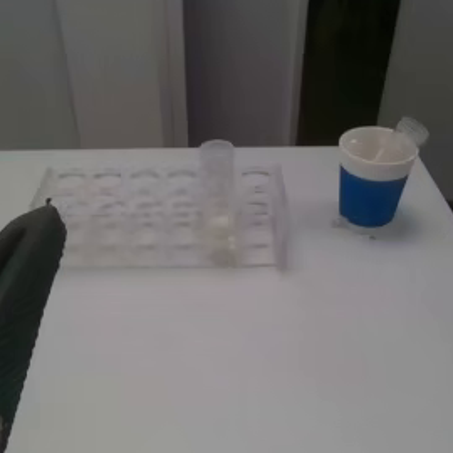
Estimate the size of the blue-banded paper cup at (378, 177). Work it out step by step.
Physical size ~ 10.1 cm
Endpoints: (378, 128), (378, 225)
Size in pixels = 225 - 128 = 97 px
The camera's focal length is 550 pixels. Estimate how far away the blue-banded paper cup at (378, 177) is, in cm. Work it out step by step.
Depth = focal length * physical size / size in pixels = 550 * 10.1 / 97 = 57.3 cm
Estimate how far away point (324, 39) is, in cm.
292.5
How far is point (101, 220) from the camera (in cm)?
56.0
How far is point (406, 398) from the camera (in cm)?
41.5
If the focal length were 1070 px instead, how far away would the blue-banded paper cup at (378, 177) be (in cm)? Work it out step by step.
Depth = focal length * physical size / size in pixels = 1070 * 10.1 / 97 = 111.4 cm
